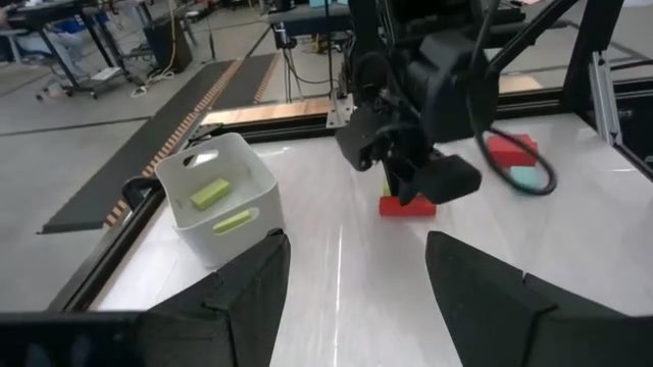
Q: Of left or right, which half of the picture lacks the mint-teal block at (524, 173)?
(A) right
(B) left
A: (B)
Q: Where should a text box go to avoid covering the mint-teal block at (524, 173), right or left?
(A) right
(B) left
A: (B)
